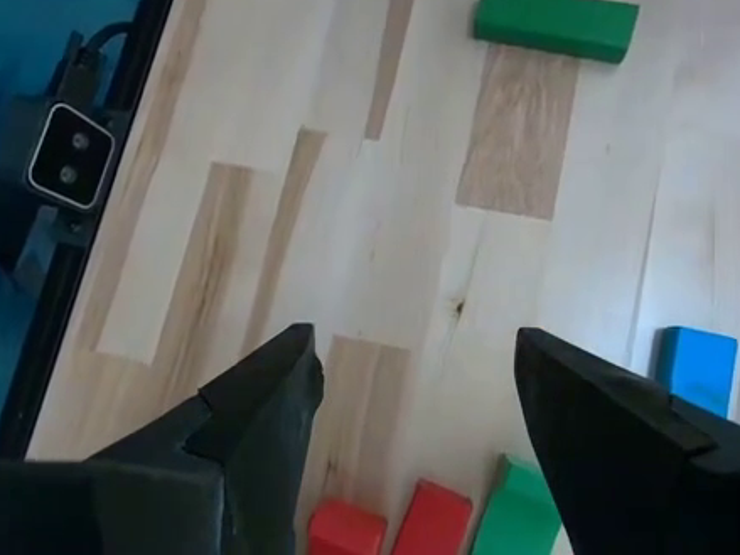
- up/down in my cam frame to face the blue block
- Down.
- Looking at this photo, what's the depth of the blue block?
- About 22.0 cm.
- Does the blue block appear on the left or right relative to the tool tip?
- Right.
